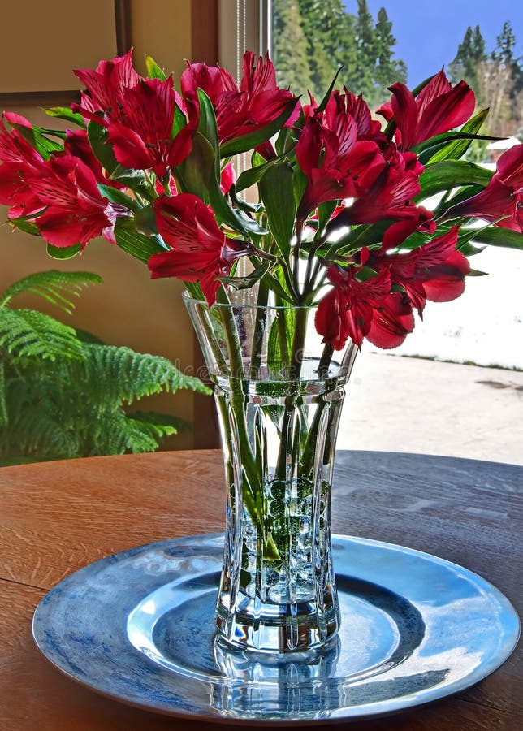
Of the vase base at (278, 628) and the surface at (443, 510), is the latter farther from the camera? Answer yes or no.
yes
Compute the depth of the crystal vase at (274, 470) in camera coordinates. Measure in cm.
85.7 centimeters
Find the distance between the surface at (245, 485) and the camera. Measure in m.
0.864 meters
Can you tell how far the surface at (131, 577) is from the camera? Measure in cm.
99.7 centimeters
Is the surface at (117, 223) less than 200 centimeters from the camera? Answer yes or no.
yes
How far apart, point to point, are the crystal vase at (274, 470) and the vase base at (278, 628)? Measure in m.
0.104 meters
